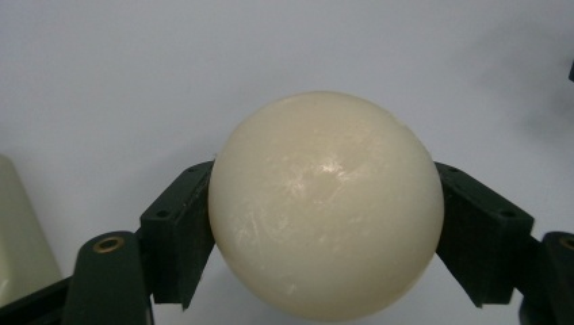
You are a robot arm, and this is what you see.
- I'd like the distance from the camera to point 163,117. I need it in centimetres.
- 20.4 centimetres
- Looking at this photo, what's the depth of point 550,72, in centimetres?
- 24.3 centimetres
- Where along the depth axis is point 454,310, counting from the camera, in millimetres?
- 154 millimetres
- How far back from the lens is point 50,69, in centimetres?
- 22.1 centimetres
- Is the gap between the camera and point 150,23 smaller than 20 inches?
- yes
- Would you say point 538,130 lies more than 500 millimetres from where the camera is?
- no
